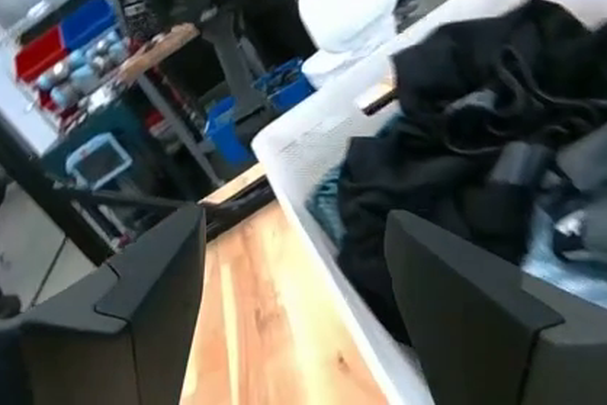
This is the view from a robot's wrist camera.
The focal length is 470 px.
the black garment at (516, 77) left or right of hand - right
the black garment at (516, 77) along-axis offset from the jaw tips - 208 millimeters
